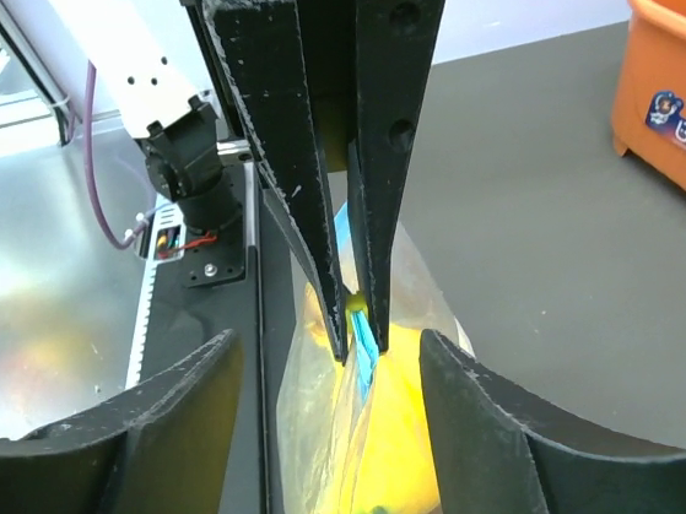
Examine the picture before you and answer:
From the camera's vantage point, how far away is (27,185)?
700mm

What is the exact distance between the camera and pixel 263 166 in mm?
144

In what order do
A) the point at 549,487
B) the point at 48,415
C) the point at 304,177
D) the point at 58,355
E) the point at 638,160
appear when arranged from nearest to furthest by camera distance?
the point at 549,487
the point at 304,177
the point at 48,415
the point at 58,355
the point at 638,160

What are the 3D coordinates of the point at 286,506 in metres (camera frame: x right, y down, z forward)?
(-0.044, 0.193, 0.363)

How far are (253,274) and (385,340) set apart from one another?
36.1 centimetres

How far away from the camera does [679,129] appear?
0.43 m

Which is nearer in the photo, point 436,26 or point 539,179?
point 436,26

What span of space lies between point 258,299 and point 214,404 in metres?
0.39

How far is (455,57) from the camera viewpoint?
736 millimetres

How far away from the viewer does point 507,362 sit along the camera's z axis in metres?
0.41

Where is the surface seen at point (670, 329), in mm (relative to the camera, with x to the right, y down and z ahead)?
(276, 61, 399)

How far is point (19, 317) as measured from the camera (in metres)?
0.54

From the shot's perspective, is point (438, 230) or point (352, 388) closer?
point (352, 388)

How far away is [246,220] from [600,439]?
0.52 meters

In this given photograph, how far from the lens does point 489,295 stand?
452 mm

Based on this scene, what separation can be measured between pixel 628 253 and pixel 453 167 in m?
0.21

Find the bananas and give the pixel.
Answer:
[379,466]

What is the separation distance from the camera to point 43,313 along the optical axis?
0.53 metres
